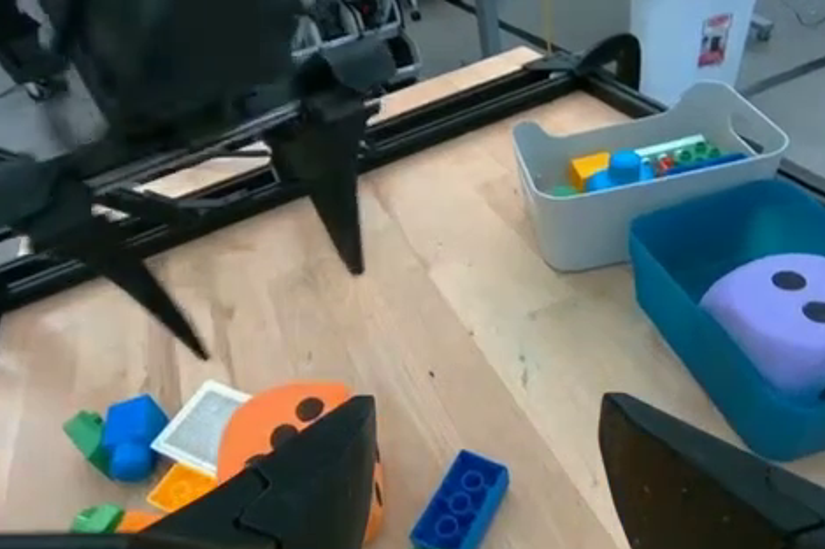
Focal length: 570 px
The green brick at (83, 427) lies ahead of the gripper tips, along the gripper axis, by 0.263 metres.
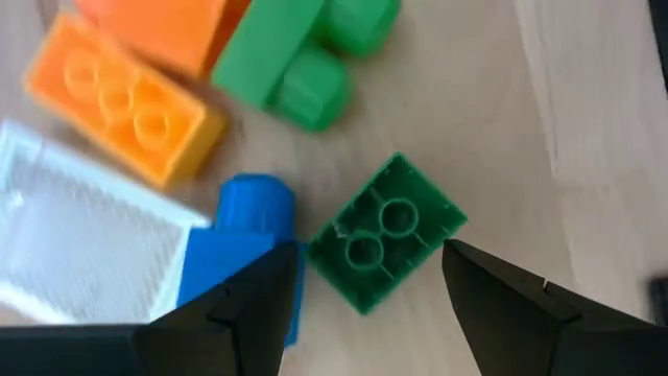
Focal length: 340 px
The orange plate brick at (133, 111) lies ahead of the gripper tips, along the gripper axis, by 0.023 metres.
